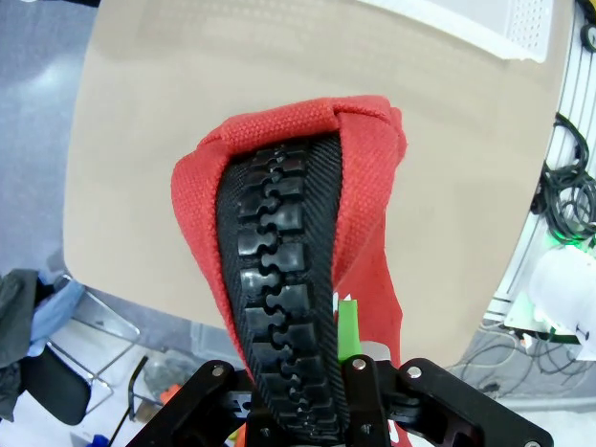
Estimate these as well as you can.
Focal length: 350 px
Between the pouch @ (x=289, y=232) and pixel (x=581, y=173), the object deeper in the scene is pixel (x=581, y=173).
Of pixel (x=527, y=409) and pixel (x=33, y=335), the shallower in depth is pixel (x=33, y=335).
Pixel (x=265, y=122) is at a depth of 0.082 m.
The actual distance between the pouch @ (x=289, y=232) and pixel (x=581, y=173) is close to 0.679 m.
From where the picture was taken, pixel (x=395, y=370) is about 0.105 m away.
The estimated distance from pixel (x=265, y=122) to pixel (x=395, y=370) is 0.086 m.
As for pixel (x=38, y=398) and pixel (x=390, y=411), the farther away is pixel (x=38, y=398).
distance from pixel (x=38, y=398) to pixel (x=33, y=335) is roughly 0.460 m
